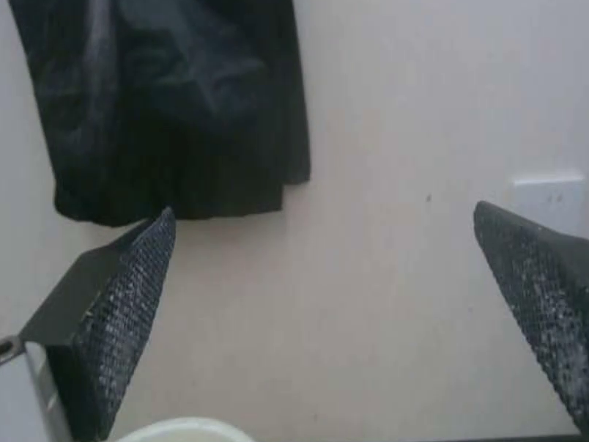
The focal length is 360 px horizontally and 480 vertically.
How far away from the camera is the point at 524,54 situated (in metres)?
0.417

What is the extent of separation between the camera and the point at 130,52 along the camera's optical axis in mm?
386

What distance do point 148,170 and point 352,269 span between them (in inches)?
11.63

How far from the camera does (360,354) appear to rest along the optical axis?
22.20 inches

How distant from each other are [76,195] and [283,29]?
0.294m

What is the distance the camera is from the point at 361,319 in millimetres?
545

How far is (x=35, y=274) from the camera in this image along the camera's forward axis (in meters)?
0.540

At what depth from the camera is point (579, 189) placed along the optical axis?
1.509 ft

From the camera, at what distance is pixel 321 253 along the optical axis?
1.689ft

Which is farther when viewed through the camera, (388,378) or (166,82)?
(388,378)

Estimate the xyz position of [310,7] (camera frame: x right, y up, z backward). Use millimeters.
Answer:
(18, 189, -413)

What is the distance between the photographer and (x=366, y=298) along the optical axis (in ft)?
1.750

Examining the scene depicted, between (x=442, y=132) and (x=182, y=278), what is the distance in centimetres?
39.9

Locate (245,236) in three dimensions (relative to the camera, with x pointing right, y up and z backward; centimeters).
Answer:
(-7.0, -1.6, -51.2)

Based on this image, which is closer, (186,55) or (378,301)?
(186,55)

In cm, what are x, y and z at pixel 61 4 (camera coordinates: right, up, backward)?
(-25.0, 17.4, -37.1)

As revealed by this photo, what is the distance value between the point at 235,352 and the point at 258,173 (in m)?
0.243

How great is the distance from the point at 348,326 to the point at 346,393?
0.322ft

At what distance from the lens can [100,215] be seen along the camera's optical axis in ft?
1.460

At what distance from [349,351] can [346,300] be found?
0.070 meters
